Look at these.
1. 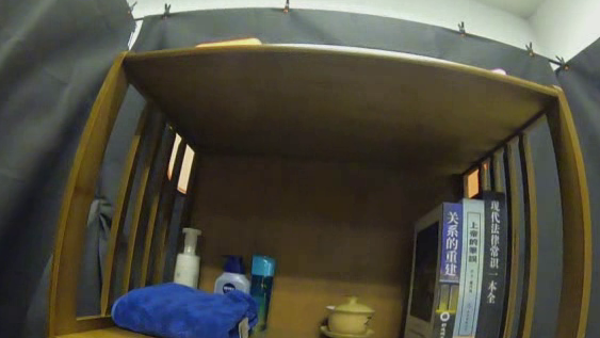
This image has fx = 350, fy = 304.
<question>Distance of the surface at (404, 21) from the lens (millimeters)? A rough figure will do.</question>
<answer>1413 millimetres</answer>
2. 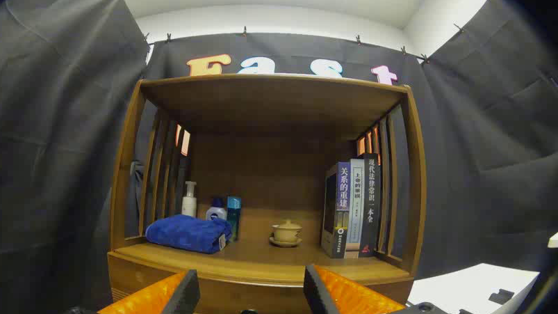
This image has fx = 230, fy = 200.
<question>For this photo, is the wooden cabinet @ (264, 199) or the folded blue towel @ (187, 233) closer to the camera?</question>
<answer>The folded blue towel</answer>
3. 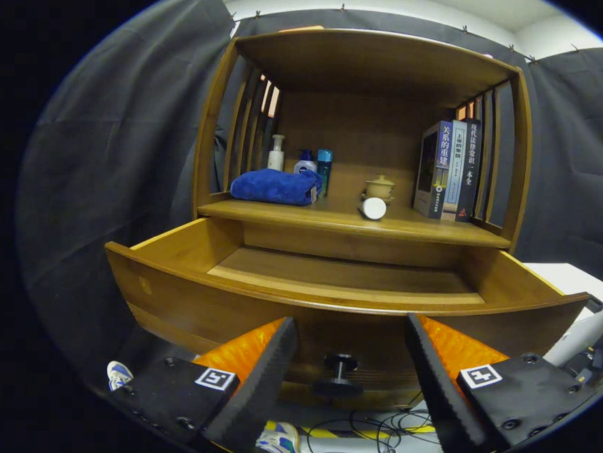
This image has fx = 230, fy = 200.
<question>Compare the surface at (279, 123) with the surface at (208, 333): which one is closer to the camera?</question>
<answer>The surface at (208, 333)</answer>
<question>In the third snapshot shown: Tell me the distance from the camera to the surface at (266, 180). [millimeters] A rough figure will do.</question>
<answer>471 millimetres</answer>
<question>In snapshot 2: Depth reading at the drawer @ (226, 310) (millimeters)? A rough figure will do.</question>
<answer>263 millimetres</answer>
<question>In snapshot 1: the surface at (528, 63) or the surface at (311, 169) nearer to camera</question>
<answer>The surface at (311, 169)</answer>
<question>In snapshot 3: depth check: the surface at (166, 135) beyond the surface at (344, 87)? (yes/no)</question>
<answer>Yes</answer>
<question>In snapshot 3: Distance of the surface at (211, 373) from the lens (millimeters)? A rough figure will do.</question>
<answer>73 millimetres</answer>
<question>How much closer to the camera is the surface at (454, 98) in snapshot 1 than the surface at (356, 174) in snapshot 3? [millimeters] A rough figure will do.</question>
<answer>209 millimetres</answer>
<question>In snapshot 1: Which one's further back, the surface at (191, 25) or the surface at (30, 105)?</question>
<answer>The surface at (191, 25)</answer>
